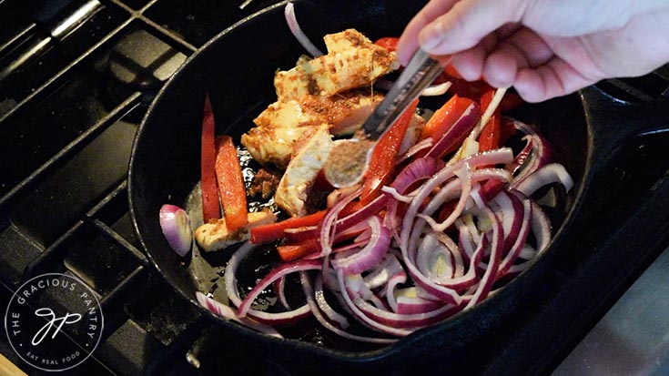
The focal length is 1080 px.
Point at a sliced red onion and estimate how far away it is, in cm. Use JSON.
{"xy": [394, 317], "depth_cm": 59.6}
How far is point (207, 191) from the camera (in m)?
0.67
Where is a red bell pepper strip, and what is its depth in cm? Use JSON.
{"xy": [208, 166], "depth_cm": 67.9}
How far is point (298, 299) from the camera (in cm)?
62.8
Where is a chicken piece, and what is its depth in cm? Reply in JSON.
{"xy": [322, 112], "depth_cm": 68.2}
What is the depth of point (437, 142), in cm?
65.5
